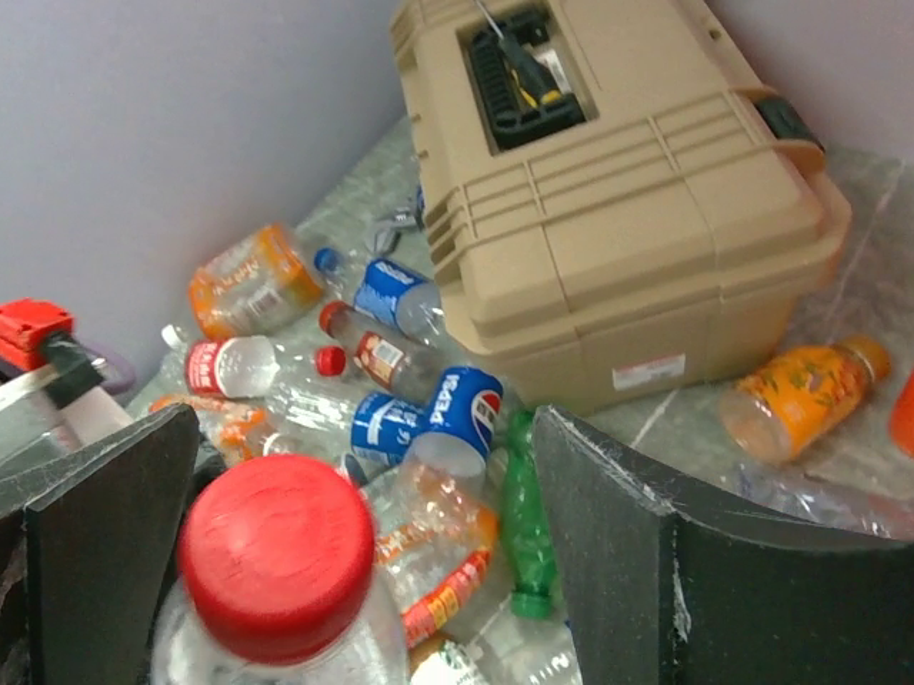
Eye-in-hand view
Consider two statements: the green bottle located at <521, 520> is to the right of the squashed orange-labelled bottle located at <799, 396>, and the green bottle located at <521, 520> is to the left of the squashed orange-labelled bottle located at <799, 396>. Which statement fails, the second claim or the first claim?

the first claim

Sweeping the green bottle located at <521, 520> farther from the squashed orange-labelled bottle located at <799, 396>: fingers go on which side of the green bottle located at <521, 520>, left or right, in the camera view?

right

